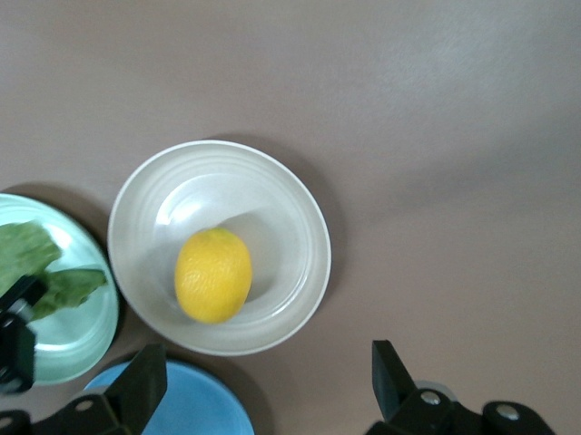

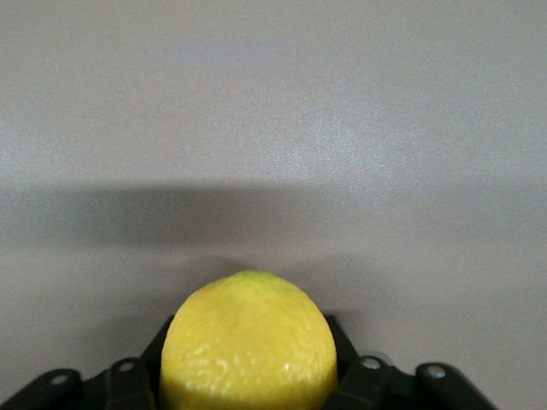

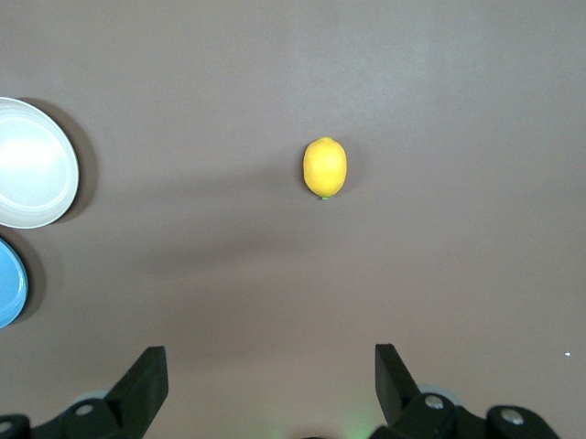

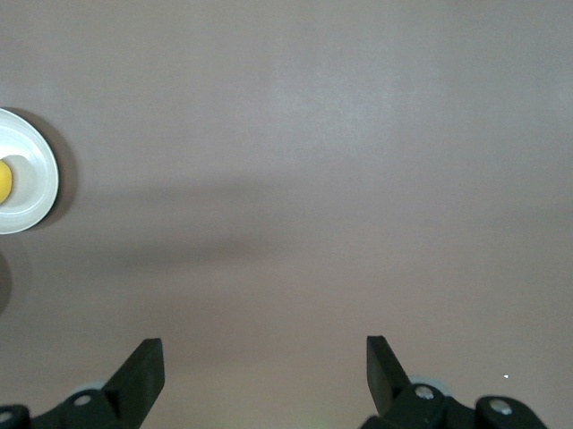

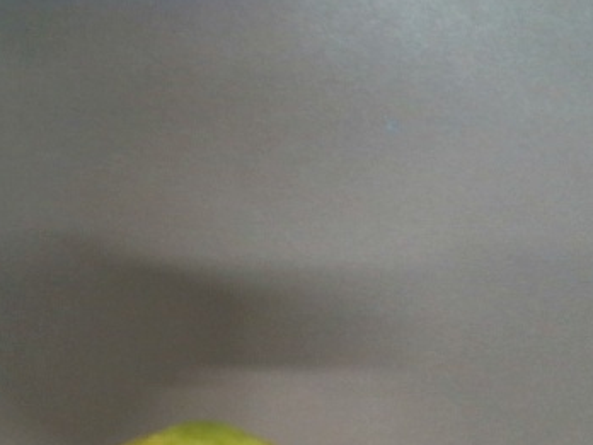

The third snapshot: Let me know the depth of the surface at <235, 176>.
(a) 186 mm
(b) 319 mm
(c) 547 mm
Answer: c
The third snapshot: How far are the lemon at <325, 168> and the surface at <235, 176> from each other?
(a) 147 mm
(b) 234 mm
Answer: a
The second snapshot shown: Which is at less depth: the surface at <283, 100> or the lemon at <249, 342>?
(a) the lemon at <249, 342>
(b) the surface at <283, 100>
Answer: a
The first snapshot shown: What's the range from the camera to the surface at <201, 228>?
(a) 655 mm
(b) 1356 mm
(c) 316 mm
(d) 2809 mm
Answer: c
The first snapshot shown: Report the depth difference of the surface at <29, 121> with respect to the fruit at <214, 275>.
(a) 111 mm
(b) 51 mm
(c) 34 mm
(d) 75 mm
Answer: b
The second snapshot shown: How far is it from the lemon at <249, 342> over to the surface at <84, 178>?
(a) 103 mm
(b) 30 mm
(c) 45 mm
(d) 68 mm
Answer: a
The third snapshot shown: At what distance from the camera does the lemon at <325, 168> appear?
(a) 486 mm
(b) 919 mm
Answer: a
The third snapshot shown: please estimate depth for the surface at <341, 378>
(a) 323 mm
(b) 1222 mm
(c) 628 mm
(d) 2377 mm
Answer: c
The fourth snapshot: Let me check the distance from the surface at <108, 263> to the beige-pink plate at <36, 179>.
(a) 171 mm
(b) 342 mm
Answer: a
